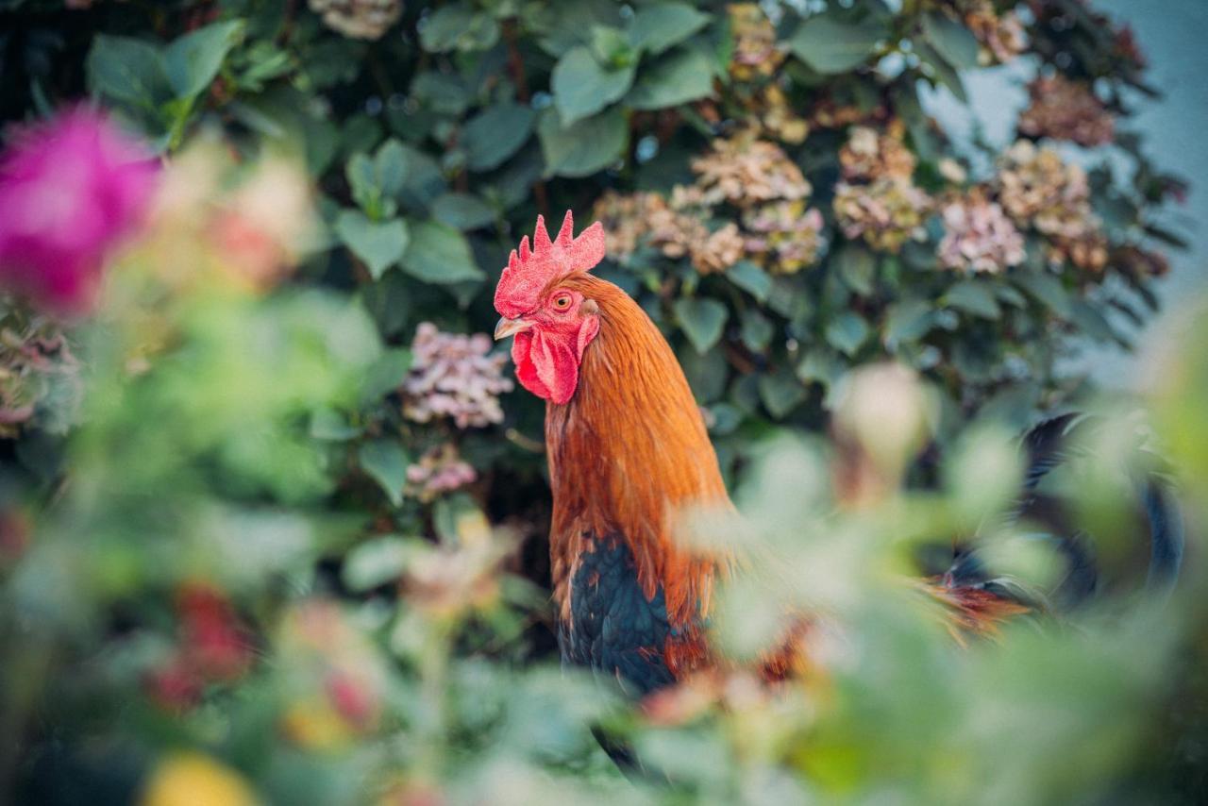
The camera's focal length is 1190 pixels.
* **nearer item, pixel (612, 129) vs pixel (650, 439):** pixel (650, 439)
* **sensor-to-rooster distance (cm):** 69.1
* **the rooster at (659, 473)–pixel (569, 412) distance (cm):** 6.7
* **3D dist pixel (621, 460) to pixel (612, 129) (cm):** 41.3
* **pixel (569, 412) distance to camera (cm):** 71.4
